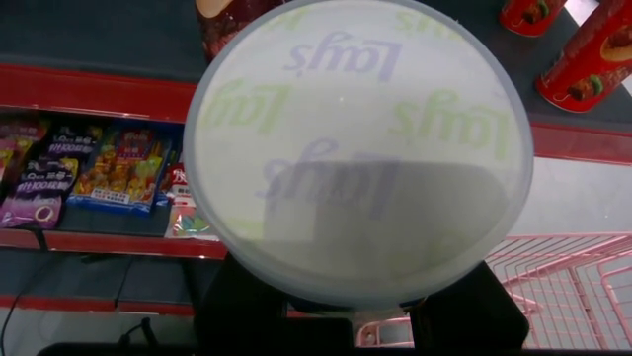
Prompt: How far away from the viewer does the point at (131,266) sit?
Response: ~100.7 centimeters.

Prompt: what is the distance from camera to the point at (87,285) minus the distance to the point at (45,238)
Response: ~31.5 centimeters.

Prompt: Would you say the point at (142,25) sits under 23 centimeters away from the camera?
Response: No.

